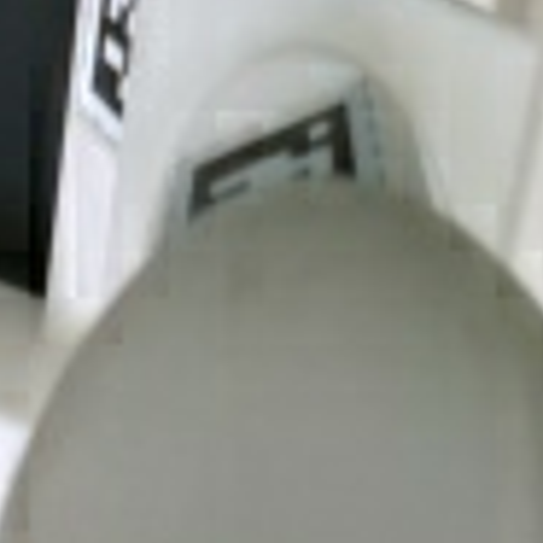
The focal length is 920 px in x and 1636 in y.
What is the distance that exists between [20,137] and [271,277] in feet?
0.461

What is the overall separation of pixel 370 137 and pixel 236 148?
0.064 ft

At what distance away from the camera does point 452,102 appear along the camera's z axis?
0.429 feet

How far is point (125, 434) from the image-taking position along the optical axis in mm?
66

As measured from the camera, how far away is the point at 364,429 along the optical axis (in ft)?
0.206

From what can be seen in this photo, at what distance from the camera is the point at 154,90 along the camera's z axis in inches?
5.09

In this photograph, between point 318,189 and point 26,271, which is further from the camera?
point 26,271

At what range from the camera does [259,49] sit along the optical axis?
0.128 meters

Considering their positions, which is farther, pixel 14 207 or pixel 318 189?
pixel 14 207

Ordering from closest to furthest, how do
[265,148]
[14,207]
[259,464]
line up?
[259,464], [265,148], [14,207]

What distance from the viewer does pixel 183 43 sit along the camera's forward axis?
128 millimetres

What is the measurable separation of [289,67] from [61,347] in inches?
3.57

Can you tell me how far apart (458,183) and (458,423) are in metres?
0.072

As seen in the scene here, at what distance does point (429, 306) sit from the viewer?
0.067 meters

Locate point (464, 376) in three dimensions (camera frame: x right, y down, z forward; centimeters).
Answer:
(1.4, 0.4, 6.5)

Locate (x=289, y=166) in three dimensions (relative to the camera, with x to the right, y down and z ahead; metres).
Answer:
(0.002, -0.007, 0.113)

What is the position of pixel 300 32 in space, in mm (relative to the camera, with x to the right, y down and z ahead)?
(4, -19, 128)

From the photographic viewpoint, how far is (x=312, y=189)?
0.248 feet

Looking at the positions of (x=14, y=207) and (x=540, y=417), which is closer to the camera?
(x=540, y=417)

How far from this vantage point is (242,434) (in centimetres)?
6.3

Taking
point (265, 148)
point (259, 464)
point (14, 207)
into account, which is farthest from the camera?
point (14, 207)
